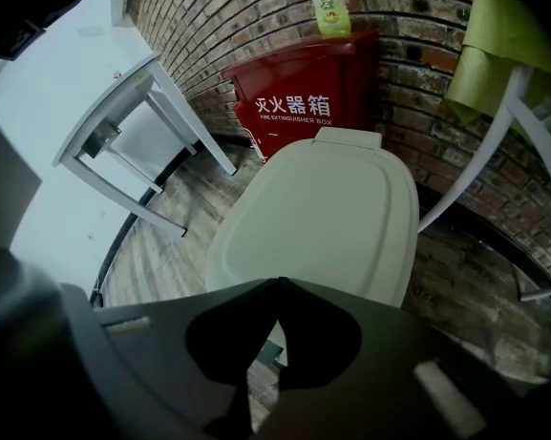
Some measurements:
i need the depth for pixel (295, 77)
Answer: 19.6 centimetres
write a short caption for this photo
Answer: a gripper's view of a pale lidded bin standing by a brick wall, with a fire extinguisher box behind it.
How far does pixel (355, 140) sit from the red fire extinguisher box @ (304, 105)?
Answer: 15.6 centimetres
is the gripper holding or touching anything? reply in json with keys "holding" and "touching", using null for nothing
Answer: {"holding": null, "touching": null}
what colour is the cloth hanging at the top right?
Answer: yellow-green
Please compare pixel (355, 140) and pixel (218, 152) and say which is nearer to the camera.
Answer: pixel (355, 140)
